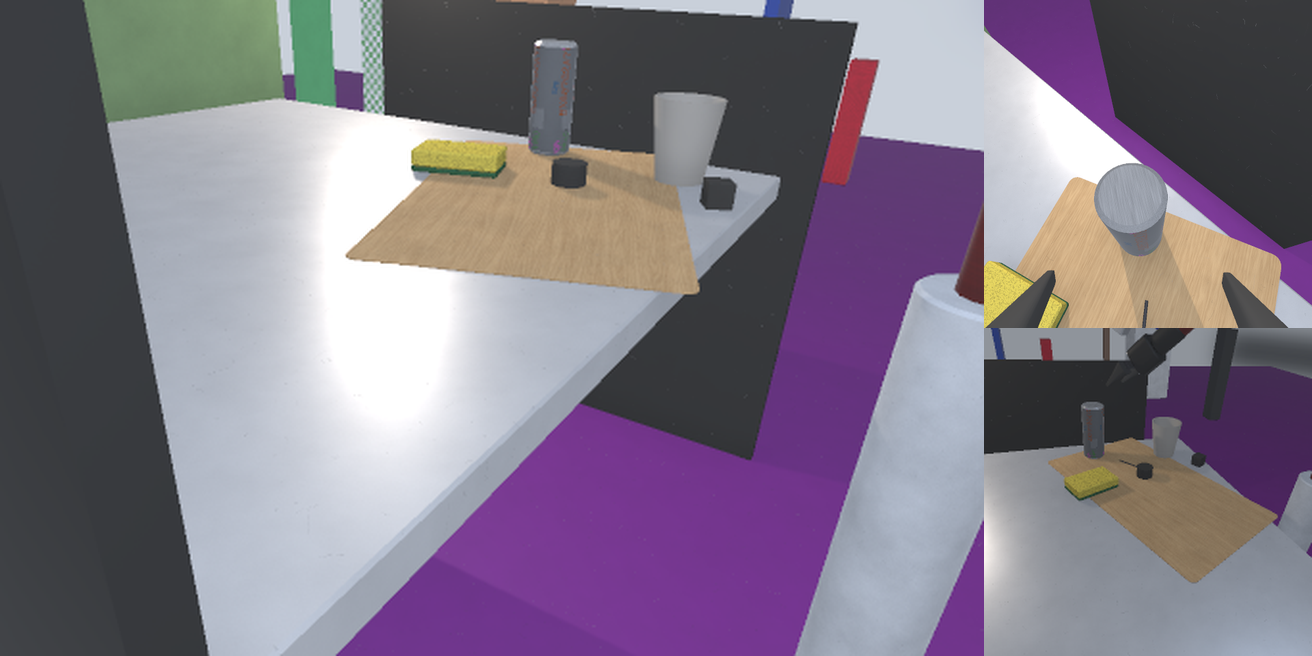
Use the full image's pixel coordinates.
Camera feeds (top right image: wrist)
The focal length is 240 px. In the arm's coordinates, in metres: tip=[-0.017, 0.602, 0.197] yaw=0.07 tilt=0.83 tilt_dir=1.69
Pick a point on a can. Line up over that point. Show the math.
Can: at (1133, 206)
Going straight down, the gripper lands at: (1148, 284)
Error right in the image: about -0.007 m
Error up in the image: about 0.046 m
Image right, in the arm's axes = (cos(yaw), sin(yaw)) = (cos(0.07), sin(0.07)) = (0.998, 0.070)
Image up, in the arm's axes = (-sin(yaw), cos(yaw)) = (-0.070, 0.998)
Move = error right * image right + error up * image up = -0.007 * (0.998, 0.070) + 0.046 * (-0.070, 0.998) = (-0.010, 0.045) m
Goal = tip + move = (-0.017, 0.602) + (-0.010, 0.045) = (-0.027, 0.647) m
Length of the move = sqrt((-0.010)^2 + 0.045^2) = 0.046 m
Lined up to begin with (within 0.02 m)? 0.046 >= 0.02, so no
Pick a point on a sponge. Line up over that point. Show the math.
Sponge: at (998, 297)
Going straight down, the gripper lands at: (1148, 284)
Error right in the image: about -0.151 m
Error up in the image: about -0.013 m
Image right, in the arm's axes = (cos(yaw), sin(yaw)) = (cos(0.07), sin(0.07)) = (0.998, 0.070)
Image up, in the arm's axes = (-sin(yaw), cos(yaw)) = (-0.070, 0.998)
Move = error right * image right + error up * image up = -0.151 * (0.998, 0.070) + (-0.013) * (-0.070, 0.998) = (-0.150, -0.024) m
Goal = tip + move = (-0.017, 0.602) + (-0.150, -0.024) = (-0.167, 0.578) m
Length of the move = sqrt((-0.150)^2 + (-0.024)^2) = 0.152 m
Lined up to begin with (within 0.02 m)? 0.152 >= 0.02, so no
